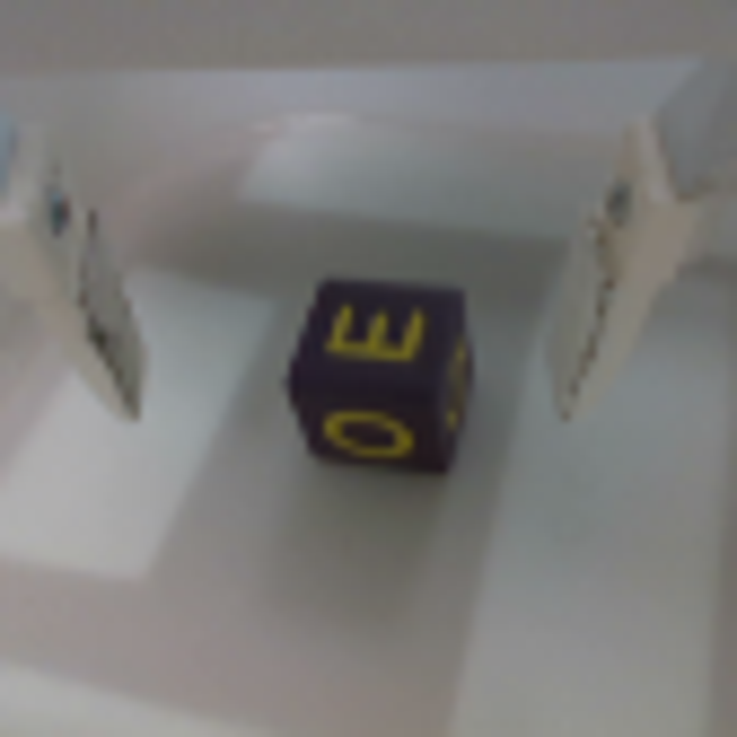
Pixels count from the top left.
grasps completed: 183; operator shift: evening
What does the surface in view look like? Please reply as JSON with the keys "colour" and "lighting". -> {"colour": "pale grey-white", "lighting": "patches of light and shadow"}
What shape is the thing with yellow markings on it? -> A cube
What is the distance between the camera and the purple block near (372, 381)? -> 0.200 meters
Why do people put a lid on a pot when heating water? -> A lid keeps the heat in, so the water boils faster.
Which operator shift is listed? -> Evening
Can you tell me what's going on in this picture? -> A dark purple cube with yellow letters sits on a pale surface between the two open fingers of a gripper.
